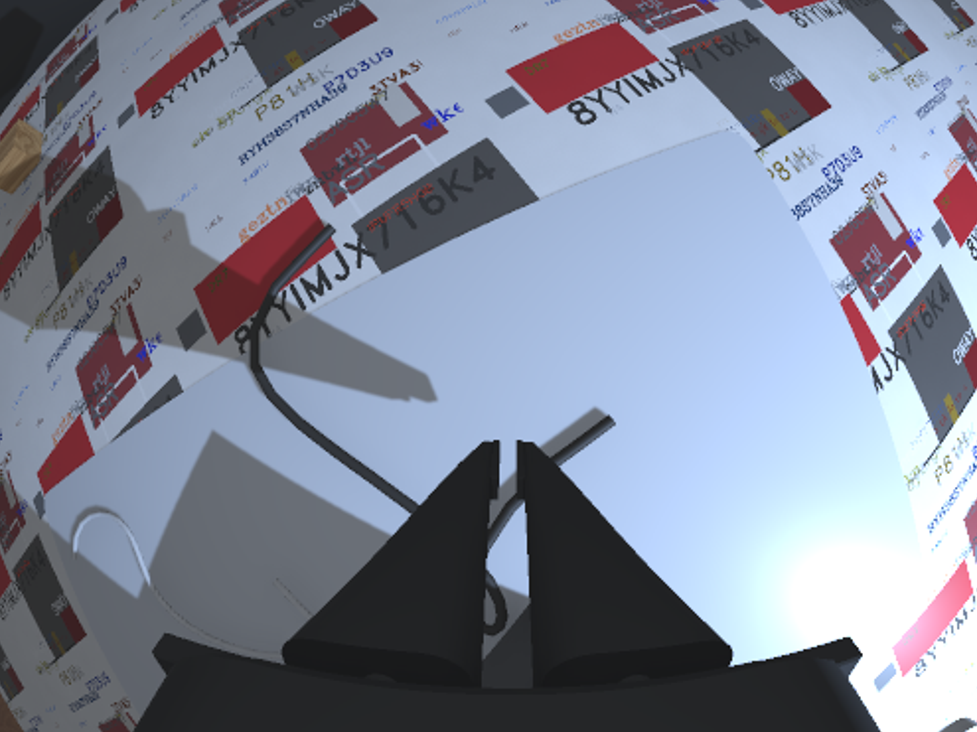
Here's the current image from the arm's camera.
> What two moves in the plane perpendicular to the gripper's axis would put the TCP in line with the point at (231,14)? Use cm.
left: 19.3 cm, up: 24.6 cm
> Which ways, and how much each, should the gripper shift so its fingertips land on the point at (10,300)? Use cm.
left: 37.8 cm, up: 6.5 cm, forward: 6.4 cm
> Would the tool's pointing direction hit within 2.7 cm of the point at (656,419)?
no
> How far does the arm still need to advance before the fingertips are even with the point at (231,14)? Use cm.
around 13.4 cm
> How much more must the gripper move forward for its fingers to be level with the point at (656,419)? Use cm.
around 2.6 cm
